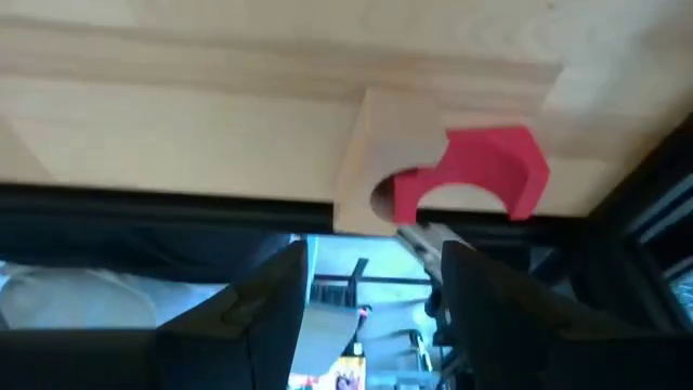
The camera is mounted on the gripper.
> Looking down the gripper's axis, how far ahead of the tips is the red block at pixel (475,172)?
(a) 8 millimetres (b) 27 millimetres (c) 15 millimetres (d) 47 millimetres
d
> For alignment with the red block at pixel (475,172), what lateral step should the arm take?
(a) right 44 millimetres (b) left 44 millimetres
a
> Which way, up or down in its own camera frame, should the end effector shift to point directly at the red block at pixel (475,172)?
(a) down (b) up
b
